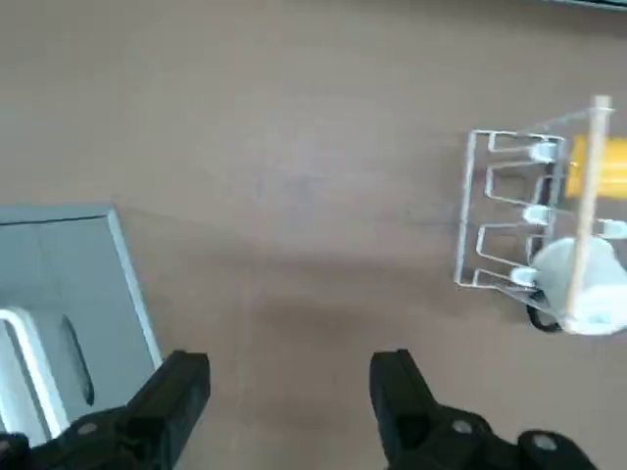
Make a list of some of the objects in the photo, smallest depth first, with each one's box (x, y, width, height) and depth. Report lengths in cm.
1. white mug: [531, 237, 96, 98], 42.4 cm
2. metal wire dish rack: [454, 96, 173, 239], 56.2 cm

